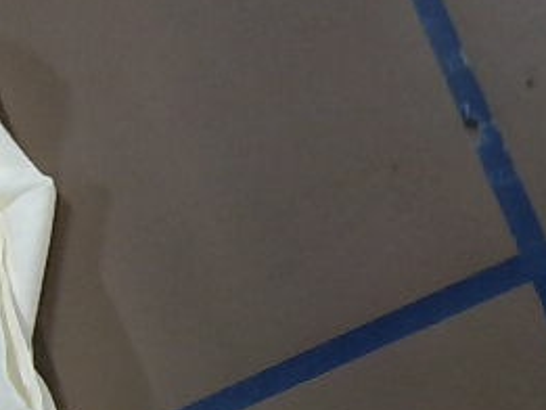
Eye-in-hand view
depth at pixel <103, 319> ... 38.4cm
pixel <402, 103> depth (from camera) ... 34.5cm
pixel <316, 82> distance from viewpoint ... 36.1cm
lens-to-pixel <429, 124> distance ... 33.9cm
pixel <478, 187> camera distance ... 32.8cm
